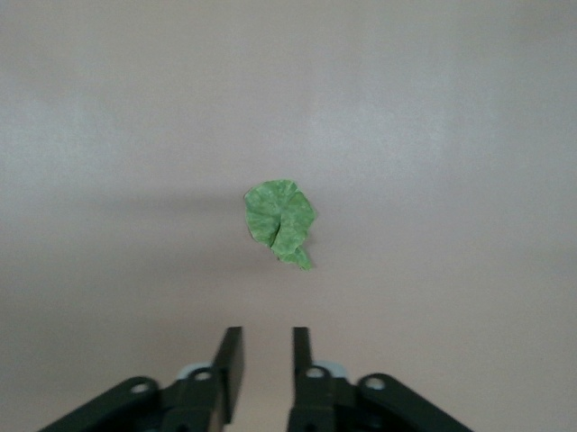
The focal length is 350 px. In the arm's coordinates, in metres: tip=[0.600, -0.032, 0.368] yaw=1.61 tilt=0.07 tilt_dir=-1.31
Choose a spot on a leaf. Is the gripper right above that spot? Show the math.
Leaf: pixel (281, 215)
Spot straight below the gripper: (297, 224)
Gap right in the image ≈ -0.023 m
Gap up in the image ≈ 0.014 m
Image right, in the arm's axes = (cos(yaw), sin(yaw)) = (cos(1.61), sin(1.61)) = (-0.039, 0.999)
Image up, in the arm's axes = (-sin(yaw), cos(yaw)) = (-0.999, -0.039)
Move = gap right · image right + gap up · image up = -0.023 · (-0.039, 0.999) + 0.014 · (-0.999, -0.039) = (-0.013, -0.024) m
Goal = tip + move = (0.600, -0.032) + (-0.013, -0.024) = (0.587, -0.056) m
Distance to move = √((-0.013)² + (-0.024)²) = 0.027 m
Lined up (within 0.02 m)? 0.027 ≥ 0.02, so no
